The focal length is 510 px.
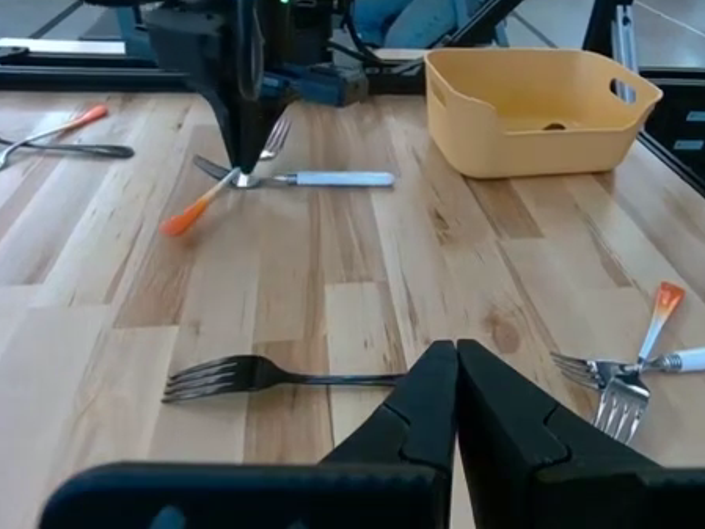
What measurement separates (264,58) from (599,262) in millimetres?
289

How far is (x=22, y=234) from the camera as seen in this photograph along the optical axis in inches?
15.42

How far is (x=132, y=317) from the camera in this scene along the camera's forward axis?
0.325 metres

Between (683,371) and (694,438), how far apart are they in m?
0.049

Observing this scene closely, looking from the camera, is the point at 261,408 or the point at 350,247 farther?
the point at 350,247

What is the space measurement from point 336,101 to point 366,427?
32.8 cm

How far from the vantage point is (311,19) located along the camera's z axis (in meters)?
0.576

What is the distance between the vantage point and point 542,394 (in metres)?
0.074

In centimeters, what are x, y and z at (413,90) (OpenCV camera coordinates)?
(7.7, -21.5, 62.7)

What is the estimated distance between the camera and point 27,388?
0.284 m

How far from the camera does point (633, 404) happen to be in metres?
0.249

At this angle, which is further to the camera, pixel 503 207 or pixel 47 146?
pixel 47 146

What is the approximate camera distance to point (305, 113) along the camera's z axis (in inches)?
22.63

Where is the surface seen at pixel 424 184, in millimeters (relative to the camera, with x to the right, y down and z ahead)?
(66, -72, 458)

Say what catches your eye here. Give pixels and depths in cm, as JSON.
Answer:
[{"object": "white fork", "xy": [319, 179], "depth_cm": 45.1}, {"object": "orange fork", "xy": [204, 203], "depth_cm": 41.6}, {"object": "black fork", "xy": [277, 374], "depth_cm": 28.2}]

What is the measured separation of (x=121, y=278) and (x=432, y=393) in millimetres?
322

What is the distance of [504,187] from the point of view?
45.5cm

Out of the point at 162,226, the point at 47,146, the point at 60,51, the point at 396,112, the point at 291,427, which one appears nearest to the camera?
the point at 291,427
